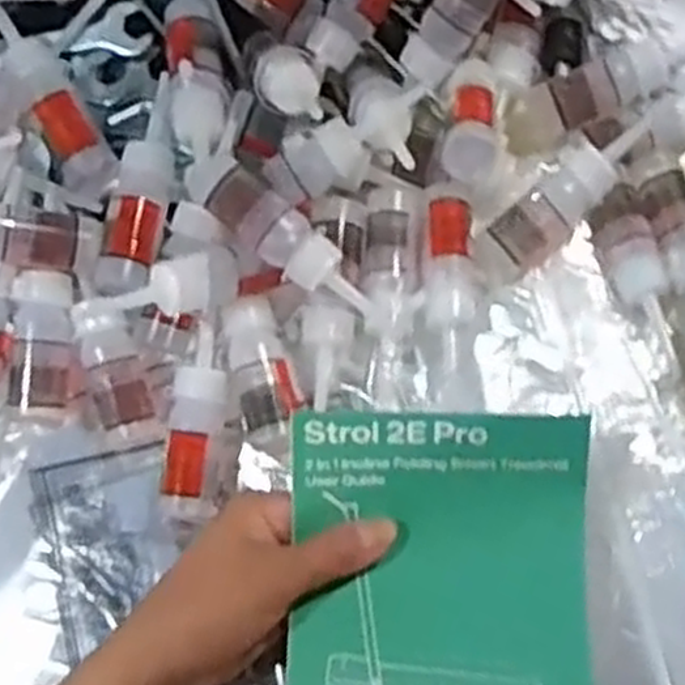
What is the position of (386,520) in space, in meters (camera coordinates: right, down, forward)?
(0.019, 0.076, 0.425)

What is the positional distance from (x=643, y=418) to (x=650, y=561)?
0.066 meters

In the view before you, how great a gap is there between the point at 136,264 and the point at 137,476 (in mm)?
101

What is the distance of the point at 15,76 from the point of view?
0.482m

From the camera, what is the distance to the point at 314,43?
0.509 m

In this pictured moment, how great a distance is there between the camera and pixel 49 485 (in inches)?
19.01

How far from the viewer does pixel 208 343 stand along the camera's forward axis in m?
0.482

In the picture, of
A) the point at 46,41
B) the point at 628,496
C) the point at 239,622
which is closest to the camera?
the point at 239,622

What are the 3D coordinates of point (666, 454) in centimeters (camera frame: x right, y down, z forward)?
(15.1, 5.2, 46.4)

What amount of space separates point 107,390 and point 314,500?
0.381ft

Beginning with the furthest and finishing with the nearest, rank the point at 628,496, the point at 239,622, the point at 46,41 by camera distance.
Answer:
the point at 46,41 → the point at 628,496 → the point at 239,622

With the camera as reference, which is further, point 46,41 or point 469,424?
point 46,41

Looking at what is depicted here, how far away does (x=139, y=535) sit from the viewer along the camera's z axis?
47.9 cm

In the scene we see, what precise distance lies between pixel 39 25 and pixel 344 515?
0.943ft

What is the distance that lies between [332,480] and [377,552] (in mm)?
35

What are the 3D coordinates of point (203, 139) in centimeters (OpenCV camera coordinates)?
(-6.4, -9.3, 48.2)

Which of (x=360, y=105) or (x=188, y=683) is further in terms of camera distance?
(x=360, y=105)

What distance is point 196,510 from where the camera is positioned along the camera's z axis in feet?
1.522

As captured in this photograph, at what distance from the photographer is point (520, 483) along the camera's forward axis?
0.424 m

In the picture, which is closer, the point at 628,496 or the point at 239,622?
the point at 239,622

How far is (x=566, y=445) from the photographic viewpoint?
419mm

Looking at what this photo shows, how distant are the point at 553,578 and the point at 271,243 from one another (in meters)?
0.188

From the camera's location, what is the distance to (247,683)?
0.453m
